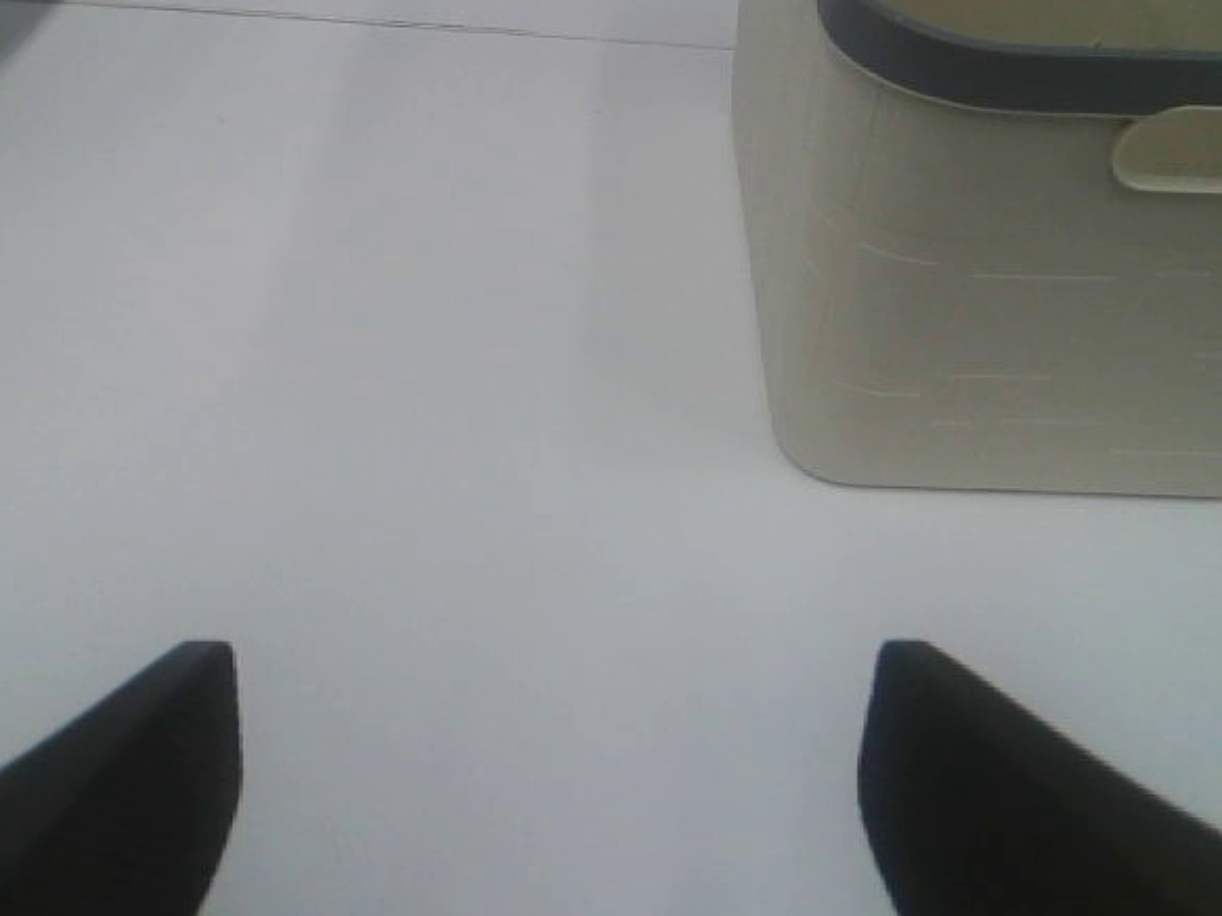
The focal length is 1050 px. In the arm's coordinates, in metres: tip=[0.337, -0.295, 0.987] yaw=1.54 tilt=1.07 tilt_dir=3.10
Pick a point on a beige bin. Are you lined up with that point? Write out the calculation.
Beige bin: pixel (982, 156)
Where the gripper would land, going straight down: below the picture
Gap right in the picture ~ 0.131 m
Gap up in the picture ~ 0.208 m
Picture right, in the arm's axes = (cos(yaw), sin(yaw)) = (cos(1.54), sin(1.54)) = (0.031, 1.000)
Picture up, in the arm's axes = (-sin(yaw), cos(yaw)) = (-1.000, 0.031)
Move = gap right * picture right + gap up * picture up = 0.131 * (0.031, 1.000) + 0.208 * (-1.000, 0.031) = (-0.204, 0.137) m
New position = tip + move = (0.337, -0.295) + (-0.204, 0.137) = (0.133, -0.158) m
Length of the move = sqrt((-0.204)**2 + 0.137**2) = 0.246 m
Lined up (within 0.02 m)? 0.246 >= 0.02, so no
